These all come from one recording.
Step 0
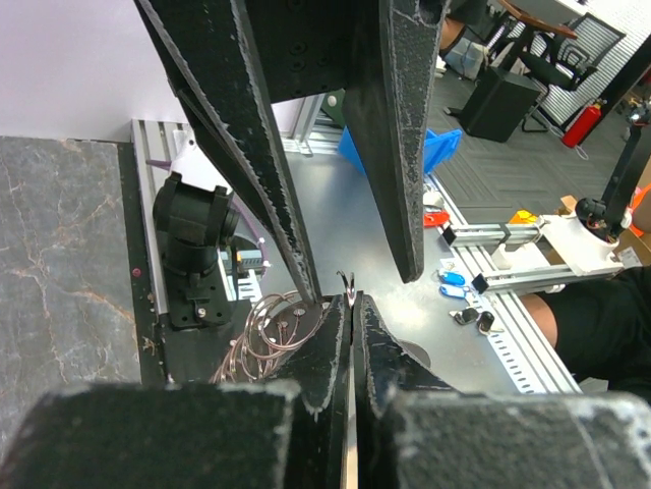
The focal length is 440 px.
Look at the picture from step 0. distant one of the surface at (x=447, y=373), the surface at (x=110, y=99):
the surface at (x=110, y=99)
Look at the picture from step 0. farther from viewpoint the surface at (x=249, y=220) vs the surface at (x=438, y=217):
the surface at (x=438, y=217)
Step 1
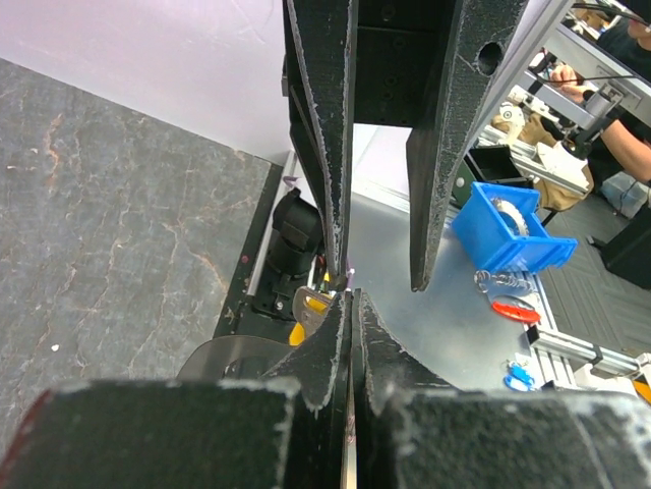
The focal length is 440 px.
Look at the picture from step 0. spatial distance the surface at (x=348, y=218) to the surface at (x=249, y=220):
178 mm
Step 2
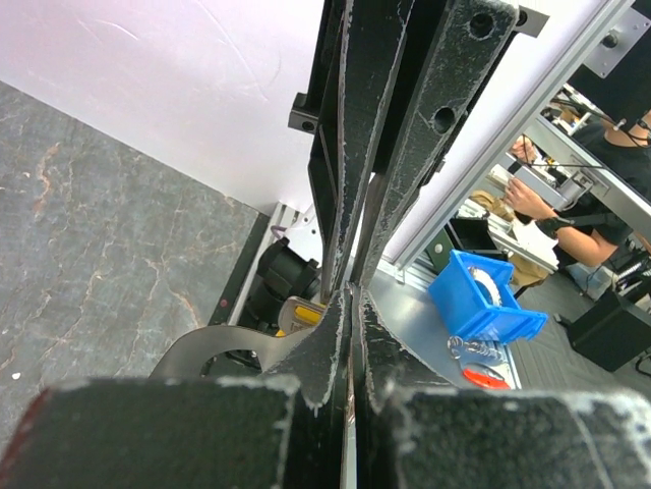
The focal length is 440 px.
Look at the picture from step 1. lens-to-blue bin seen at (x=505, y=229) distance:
792 mm
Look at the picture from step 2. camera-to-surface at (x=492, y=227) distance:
1371 mm
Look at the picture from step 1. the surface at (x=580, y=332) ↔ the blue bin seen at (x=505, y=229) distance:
1841 mm
